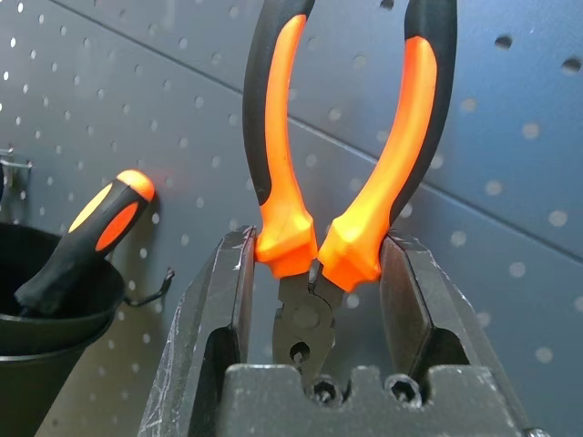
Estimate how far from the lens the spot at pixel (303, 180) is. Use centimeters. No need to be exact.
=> 18 centimeters
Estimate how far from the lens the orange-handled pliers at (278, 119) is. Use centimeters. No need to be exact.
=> 10 centimeters
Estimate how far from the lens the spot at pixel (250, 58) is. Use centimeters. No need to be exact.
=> 10 centimeters
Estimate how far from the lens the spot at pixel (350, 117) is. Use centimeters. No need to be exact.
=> 17 centimeters
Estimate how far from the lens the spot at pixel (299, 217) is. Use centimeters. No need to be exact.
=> 11 centimeters
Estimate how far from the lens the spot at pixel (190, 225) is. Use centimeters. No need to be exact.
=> 21 centimeters
